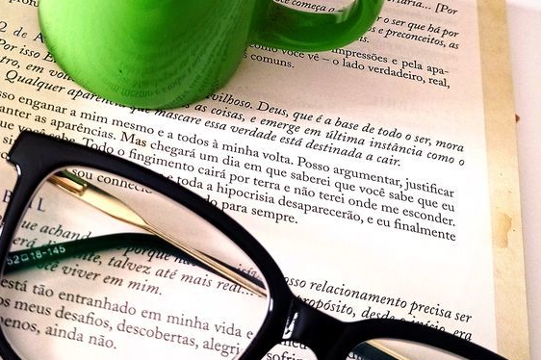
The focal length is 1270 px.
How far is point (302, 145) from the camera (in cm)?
30.2
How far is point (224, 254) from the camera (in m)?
0.279
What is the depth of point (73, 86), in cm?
29.9
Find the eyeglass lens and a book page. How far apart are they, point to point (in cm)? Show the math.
Eyeglass lens: pixel (125, 295), depth ~ 27.1 cm
Book page: pixel (259, 150), depth ~ 29.8 cm
Gap across the image ~ 4.2 cm
Depth gap = 29.8 - 27.1 = 2.7 cm
Distance = sqrt(gap across the image**2 + depth gap**2) = sqrt(4.2**2 + 2.7**2) = 5.0 cm
